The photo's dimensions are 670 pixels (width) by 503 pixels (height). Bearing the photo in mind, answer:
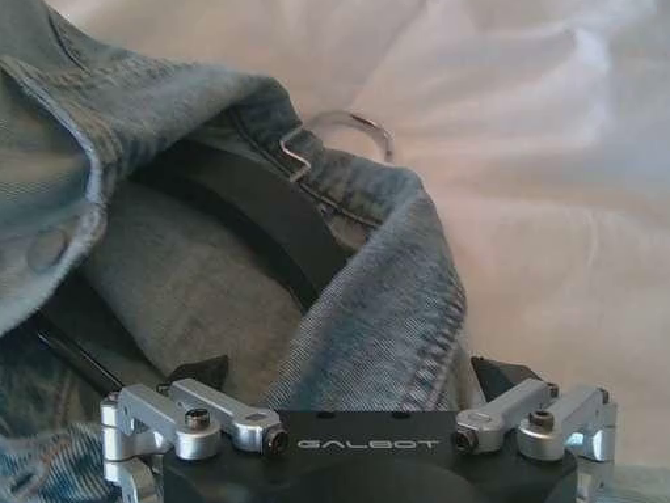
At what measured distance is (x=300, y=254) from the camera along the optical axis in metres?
0.27

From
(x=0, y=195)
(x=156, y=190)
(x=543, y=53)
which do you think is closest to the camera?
(x=0, y=195)

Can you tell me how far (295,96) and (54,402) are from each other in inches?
8.26

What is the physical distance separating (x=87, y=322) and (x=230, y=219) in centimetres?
8.8

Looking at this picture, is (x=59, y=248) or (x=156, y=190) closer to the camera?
(x=59, y=248)

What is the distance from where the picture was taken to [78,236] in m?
0.20

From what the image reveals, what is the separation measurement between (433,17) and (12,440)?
34.8cm

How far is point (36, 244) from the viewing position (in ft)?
0.65

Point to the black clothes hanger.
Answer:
(256, 215)

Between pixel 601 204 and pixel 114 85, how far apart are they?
0.955 ft

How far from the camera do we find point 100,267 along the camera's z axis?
0.22 meters

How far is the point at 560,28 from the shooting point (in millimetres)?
388

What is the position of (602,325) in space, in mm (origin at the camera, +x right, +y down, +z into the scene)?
(148, 41, 285)

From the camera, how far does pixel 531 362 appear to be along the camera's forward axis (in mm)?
267

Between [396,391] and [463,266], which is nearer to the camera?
[396,391]

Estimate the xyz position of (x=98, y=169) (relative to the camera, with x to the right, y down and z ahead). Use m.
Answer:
(-0.092, -0.032, 0.198)

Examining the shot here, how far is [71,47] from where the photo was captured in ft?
0.87

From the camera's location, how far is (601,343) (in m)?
0.28
